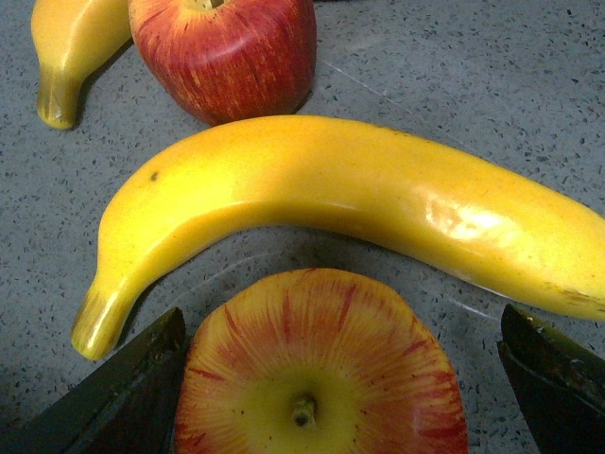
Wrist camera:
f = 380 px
What is the vector from the point where the gripper's fingertips close together to the apple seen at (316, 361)? Camera axes: x right, y down, z forward. Unit: cm.
Answer: (-0.6, 0.6, -2.3)
Starting at the gripper's fingertips, how far do you go along each camera axis (x right, y down, z forward) to get to the long yellow banana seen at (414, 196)? Answer in cm as x, y, z.
Answer: (2.6, -3.3, 1.6)
